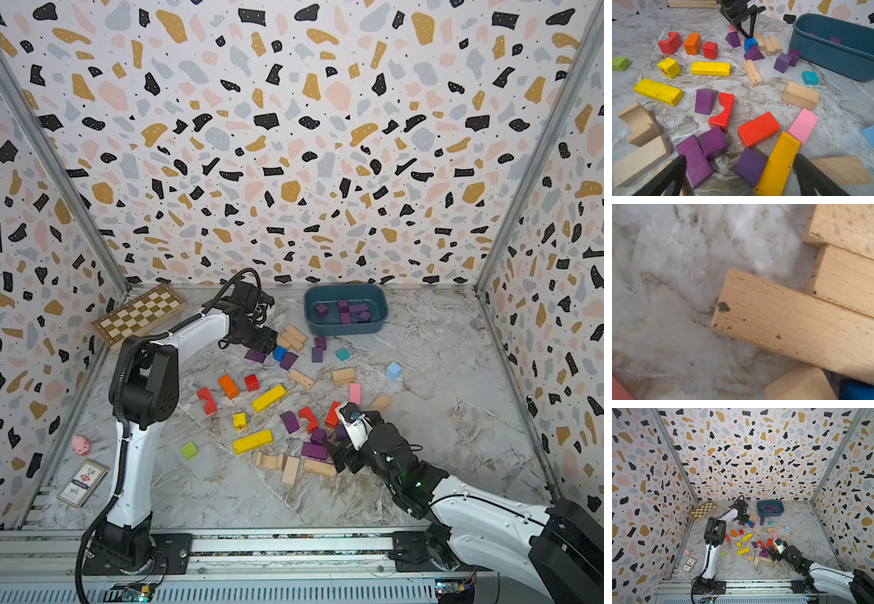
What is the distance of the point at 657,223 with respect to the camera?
11.0 cm

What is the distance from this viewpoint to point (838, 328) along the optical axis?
9.4 cm

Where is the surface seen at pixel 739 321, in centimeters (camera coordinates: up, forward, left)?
(-0.8, 9.6, 0.1)

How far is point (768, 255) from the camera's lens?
108 millimetres

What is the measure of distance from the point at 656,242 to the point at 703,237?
2.3 centimetres

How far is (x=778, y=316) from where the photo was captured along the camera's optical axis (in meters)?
0.10

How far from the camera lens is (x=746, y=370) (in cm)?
11.0

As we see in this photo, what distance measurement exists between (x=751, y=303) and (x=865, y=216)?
0.06 meters

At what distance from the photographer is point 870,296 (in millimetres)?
93

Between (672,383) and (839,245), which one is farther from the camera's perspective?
(672,383)

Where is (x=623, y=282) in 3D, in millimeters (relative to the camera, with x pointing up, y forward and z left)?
(9, 112, 59)

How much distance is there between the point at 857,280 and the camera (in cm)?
9.2

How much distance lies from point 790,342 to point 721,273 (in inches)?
1.83

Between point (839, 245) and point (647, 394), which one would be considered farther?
point (647, 394)

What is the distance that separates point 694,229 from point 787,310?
0.196 ft

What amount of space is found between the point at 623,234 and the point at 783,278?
0.270 ft

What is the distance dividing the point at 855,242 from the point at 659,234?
3.73 inches

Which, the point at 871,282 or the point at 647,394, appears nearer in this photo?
the point at 871,282

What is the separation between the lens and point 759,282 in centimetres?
9.5

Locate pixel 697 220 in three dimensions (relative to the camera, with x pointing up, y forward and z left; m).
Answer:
(0.038, 0.109, 0.022)

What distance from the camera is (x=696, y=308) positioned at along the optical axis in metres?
0.11
